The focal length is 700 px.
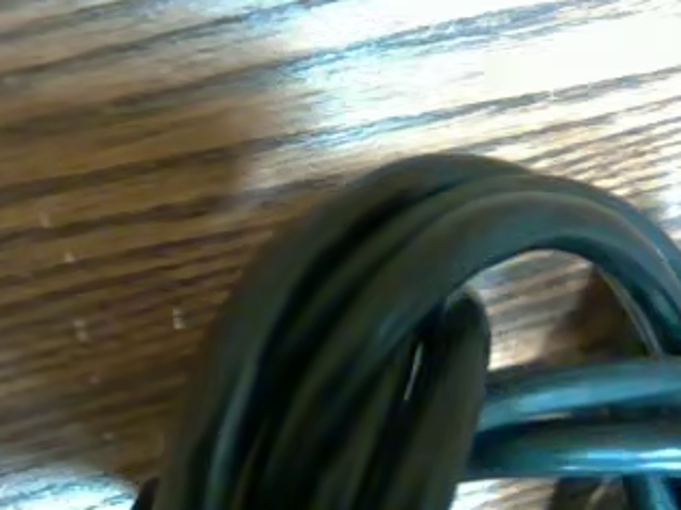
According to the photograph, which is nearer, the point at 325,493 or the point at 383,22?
the point at 325,493

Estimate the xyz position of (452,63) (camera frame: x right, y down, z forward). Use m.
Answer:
(0.014, -0.024, 0.093)

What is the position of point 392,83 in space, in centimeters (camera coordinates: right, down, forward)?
(0.6, -2.2, 9.2)

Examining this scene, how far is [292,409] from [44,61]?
0.162 feet

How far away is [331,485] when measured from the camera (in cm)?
6.8

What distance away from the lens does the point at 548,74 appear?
9.7 cm

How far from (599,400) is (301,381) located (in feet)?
0.131

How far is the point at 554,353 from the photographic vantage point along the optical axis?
11.0cm

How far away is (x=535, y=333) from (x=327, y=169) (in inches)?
1.62

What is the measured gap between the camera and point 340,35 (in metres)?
0.088

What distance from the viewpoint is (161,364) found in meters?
0.093

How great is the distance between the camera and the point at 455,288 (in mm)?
79

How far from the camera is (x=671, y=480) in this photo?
0.352 ft

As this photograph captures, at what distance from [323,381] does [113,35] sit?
4.7 centimetres

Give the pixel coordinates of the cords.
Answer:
(394, 379)

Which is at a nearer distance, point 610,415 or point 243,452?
point 243,452

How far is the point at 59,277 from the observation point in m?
0.086
